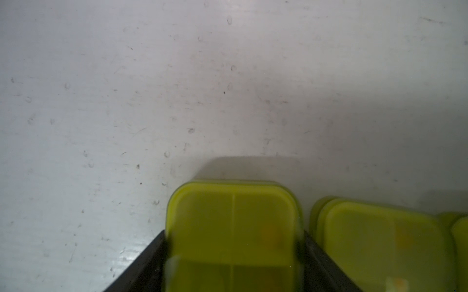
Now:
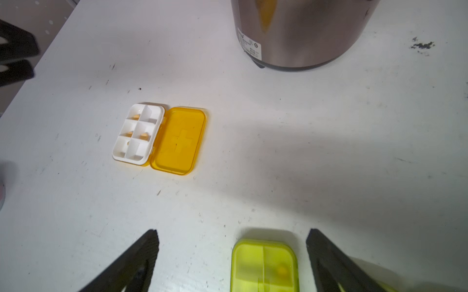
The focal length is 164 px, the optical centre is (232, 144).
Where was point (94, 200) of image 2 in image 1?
out of view
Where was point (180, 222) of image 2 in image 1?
[46, 174]
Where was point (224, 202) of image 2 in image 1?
[134, 124]
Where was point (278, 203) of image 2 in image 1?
[237, 111]
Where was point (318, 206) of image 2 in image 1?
[305, 107]
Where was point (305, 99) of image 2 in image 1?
out of view
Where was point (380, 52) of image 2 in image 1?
out of view
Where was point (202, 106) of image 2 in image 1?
out of view
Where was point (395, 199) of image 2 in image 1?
[419, 82]
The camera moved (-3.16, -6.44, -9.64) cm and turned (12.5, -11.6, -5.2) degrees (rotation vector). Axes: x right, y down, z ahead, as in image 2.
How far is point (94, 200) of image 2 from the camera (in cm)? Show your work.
Same point in image 1: out of view, so can't triangulate
Estimated depth ≈ 25.3 cm
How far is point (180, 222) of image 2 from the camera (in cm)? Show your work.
Same point in image 1: (46, 174)
Lens distortion: small, but non-square pixels can throw off triangulation
Estimated depth ≈ 22.1 cm
